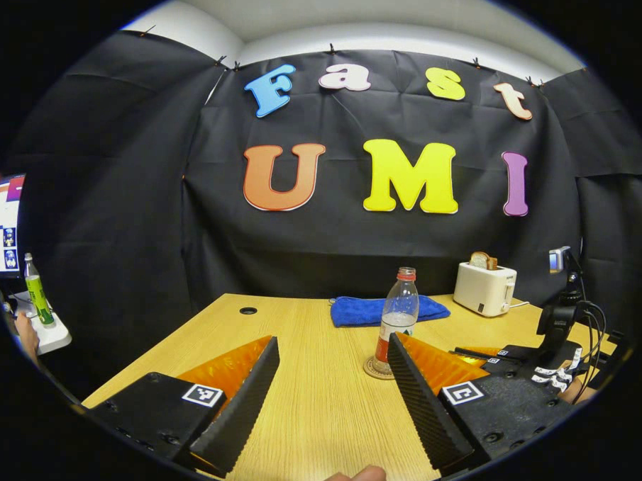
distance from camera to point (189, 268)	73.4 cm
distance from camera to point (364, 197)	71.1 cm
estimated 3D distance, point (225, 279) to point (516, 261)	114.3 cm
